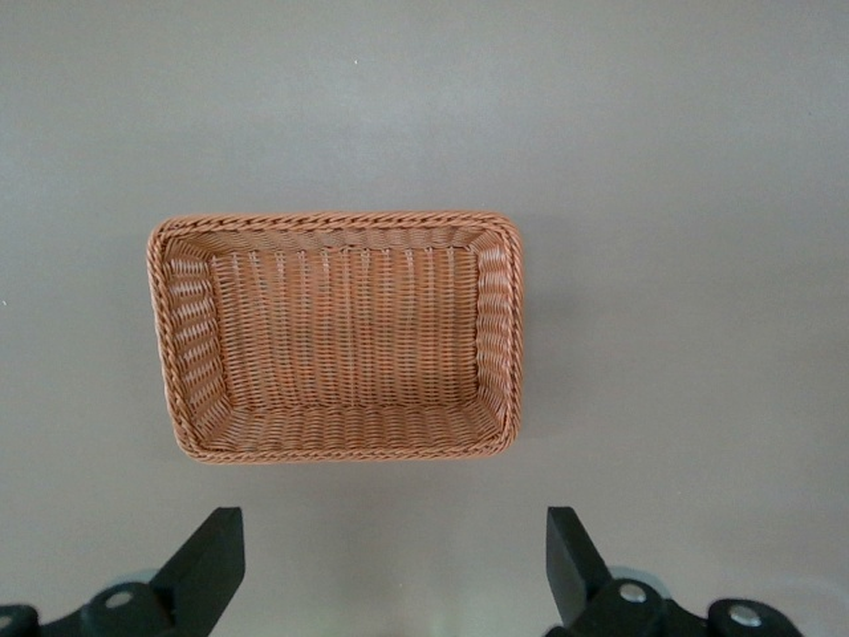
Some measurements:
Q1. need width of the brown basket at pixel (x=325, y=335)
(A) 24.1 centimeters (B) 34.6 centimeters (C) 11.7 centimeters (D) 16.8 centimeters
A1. (A)

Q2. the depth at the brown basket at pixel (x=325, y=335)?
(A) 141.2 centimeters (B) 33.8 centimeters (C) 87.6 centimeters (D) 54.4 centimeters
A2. (D)

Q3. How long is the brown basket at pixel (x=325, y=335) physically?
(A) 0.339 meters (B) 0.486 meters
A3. (A)

